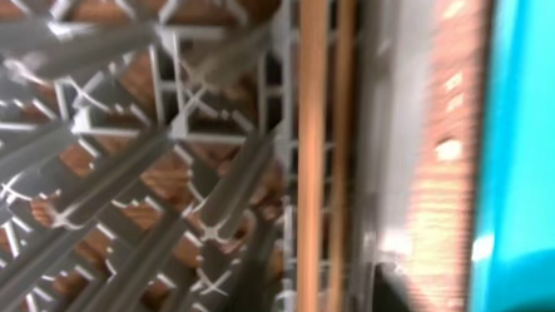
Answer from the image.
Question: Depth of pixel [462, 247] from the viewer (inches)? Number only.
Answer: 8.9

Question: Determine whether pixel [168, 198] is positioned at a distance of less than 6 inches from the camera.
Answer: no

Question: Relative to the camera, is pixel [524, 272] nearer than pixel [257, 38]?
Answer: no

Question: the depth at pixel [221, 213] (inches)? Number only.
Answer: 5.5

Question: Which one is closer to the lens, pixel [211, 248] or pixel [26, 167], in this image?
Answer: pixel [26, 167]

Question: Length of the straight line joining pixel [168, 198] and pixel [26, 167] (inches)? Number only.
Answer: 2.7

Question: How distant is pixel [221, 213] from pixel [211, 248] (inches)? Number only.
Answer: 4.1

